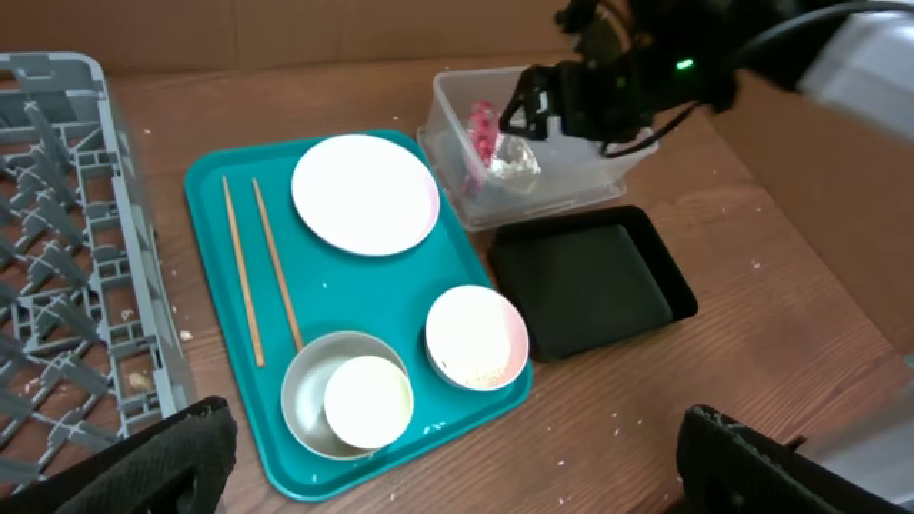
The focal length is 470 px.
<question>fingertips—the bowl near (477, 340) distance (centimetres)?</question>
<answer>Roughly 44.7 cm</answer>
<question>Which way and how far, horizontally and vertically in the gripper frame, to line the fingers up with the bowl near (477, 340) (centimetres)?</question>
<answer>2.1 cm right / 25.0 cm down</answer>
